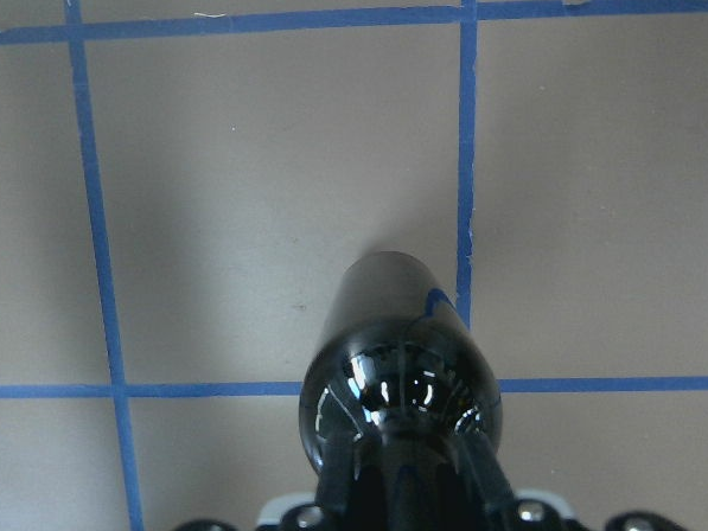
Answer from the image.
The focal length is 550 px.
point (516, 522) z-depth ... 11 centimeters
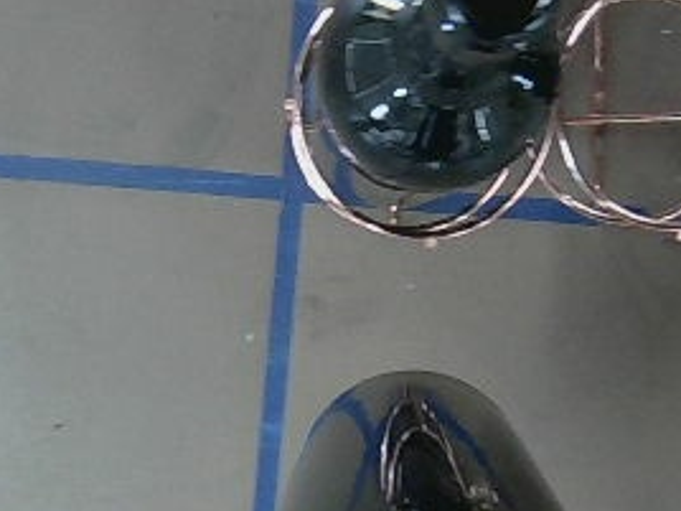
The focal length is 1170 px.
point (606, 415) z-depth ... 51 centimeters
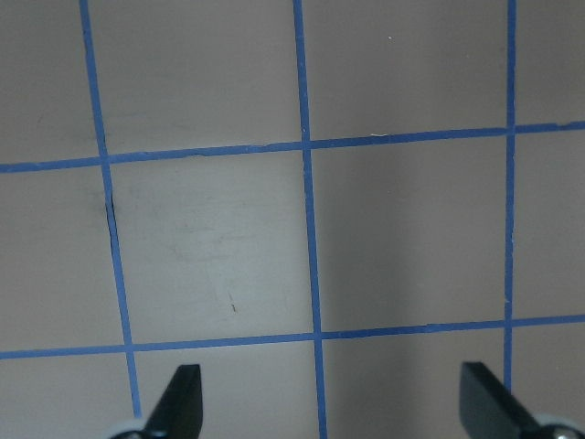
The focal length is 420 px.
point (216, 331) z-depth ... 53 centimeters
